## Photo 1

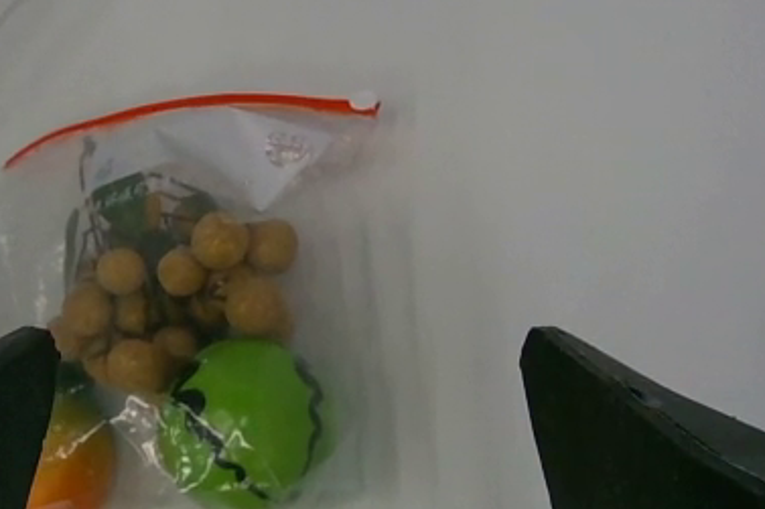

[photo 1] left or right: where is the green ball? left
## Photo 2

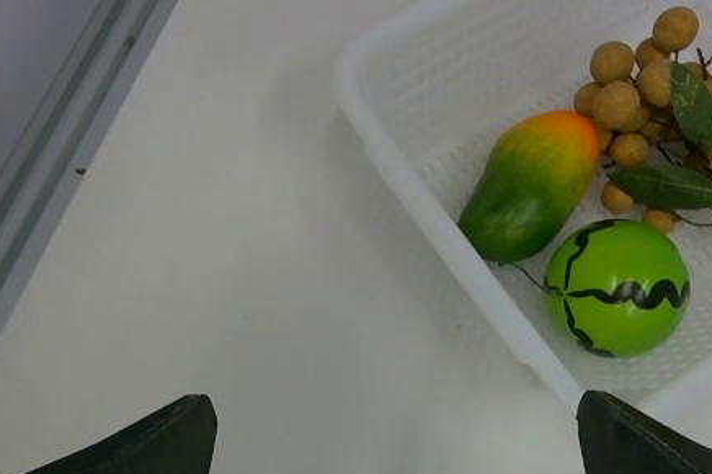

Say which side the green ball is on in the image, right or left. right
